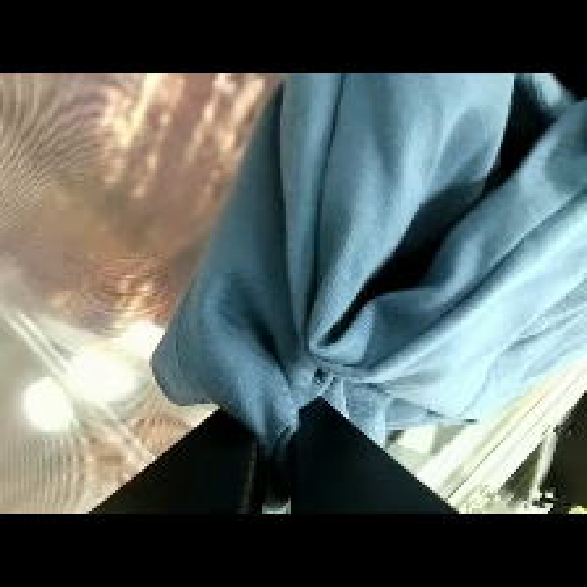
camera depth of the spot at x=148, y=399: 23 cm
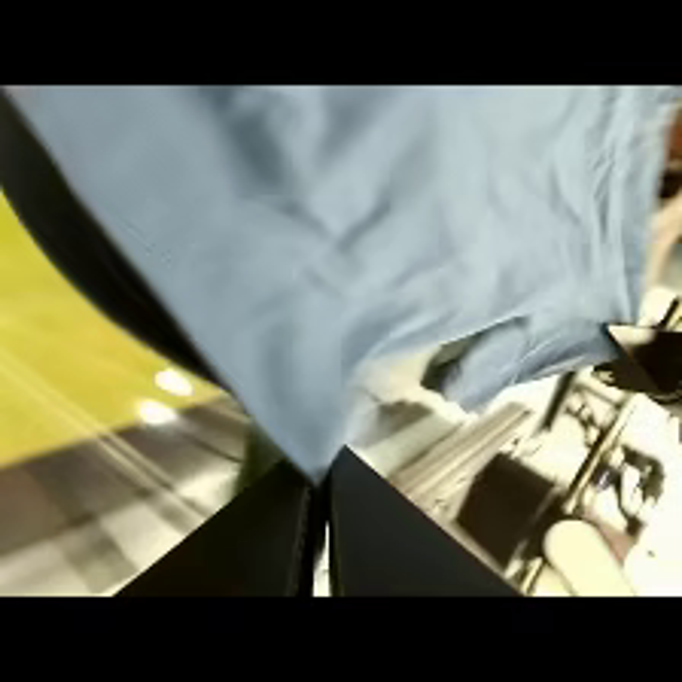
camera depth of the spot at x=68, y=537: 28 cm
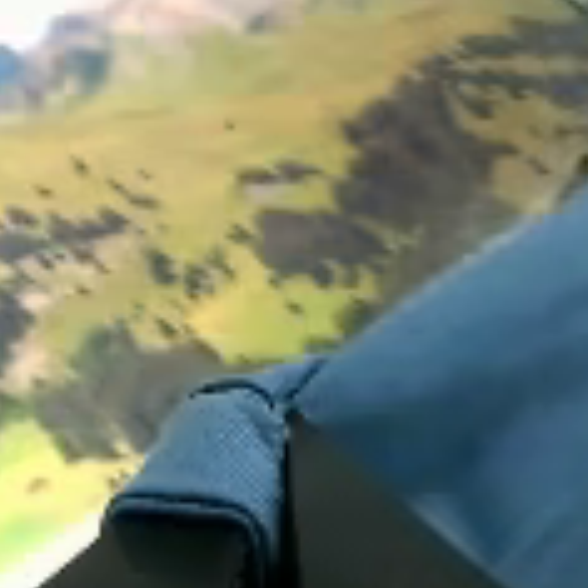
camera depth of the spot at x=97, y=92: 92 cm
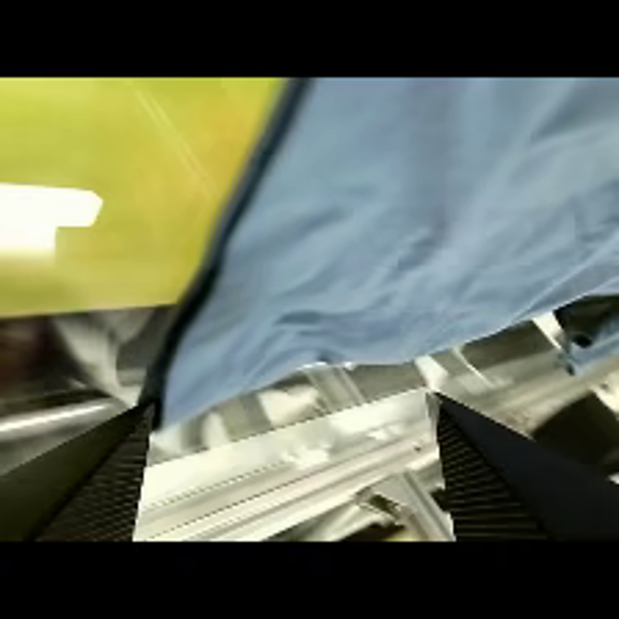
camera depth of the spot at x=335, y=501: 43 cm
